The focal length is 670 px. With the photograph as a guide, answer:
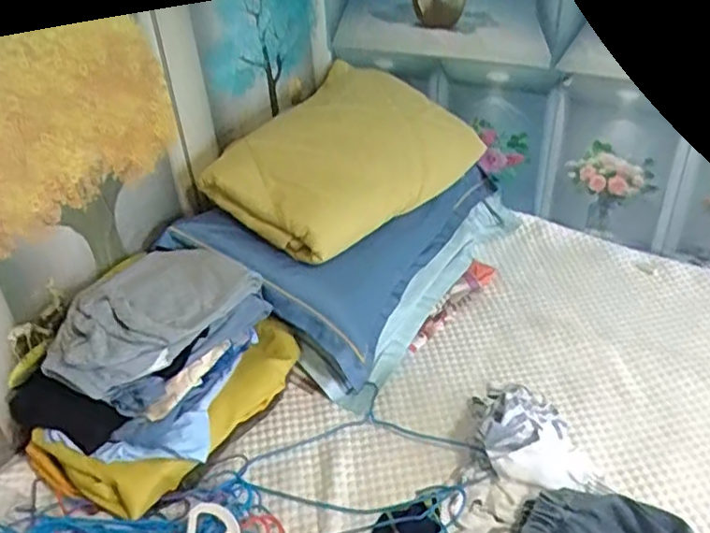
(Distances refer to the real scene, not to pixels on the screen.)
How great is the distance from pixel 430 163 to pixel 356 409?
51.9cm

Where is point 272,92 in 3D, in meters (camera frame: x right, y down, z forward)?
(-0.179, -0.380, 1.454)

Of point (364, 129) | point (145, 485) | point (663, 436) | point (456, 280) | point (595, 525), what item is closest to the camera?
point (595, 525)

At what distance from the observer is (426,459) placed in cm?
112.6

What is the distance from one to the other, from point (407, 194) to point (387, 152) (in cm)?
9.5

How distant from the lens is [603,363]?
51.36 inches

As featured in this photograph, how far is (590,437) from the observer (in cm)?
115.2

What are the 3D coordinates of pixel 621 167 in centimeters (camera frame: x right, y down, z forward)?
(58.3, -21.6, 146.0)

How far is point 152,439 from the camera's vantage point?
102.6 centimetres

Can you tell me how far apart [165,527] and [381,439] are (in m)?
0.382

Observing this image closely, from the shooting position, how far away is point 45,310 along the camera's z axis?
1.139 meters

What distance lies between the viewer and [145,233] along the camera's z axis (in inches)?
49.91

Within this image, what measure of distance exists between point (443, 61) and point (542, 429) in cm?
84.4

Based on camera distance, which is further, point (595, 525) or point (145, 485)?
point (145, 485)

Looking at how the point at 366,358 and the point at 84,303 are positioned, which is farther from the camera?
the point at 366,358

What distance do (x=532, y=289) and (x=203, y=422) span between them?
2.542ft

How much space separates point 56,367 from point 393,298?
2.028 feet

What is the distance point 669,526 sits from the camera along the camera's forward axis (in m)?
0.878

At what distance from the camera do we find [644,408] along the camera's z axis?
121.4 cm

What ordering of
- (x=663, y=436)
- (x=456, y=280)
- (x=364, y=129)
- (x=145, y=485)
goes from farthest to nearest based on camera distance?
1. (x=456, y=280)
2. (x=364, y=129)
3. (x=663, y=436)
4. (x=145, y=485)

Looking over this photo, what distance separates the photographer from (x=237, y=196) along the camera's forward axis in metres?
1.151

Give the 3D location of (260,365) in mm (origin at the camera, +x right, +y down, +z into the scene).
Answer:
(-172, 180, 1215)
